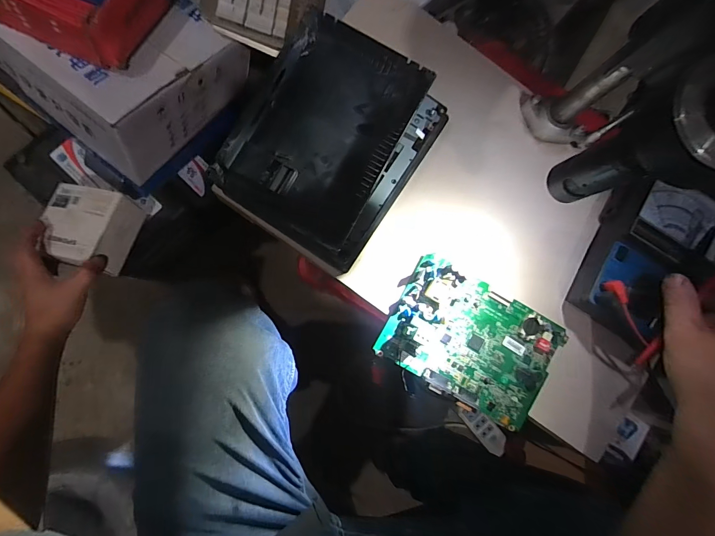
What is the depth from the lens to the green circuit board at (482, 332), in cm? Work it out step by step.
Opposite edges: (396, 300), (543, 385)
Actual size parallel to the image plane ≈ 17.4 cm
Size in pixels = √((543 - 396)² + (385 - 300)²) = 170 px
Focal length ≈ 350 px
Depth = focal length × actual size / size in pixels = 350 × 17.4 / 170 = 35.8 cm
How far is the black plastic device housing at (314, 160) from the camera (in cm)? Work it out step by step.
Opposite edges: (390, 48), (267, 231)
Actual size parallel to the image plane ≈ 21.1 cm
Size in pixels = √((390 - 267)² + (231 - 48)²) = 220 px
Depth = focal length × actual size / size in pixels = 350 × 21.1 / 220 = 33.6 cm
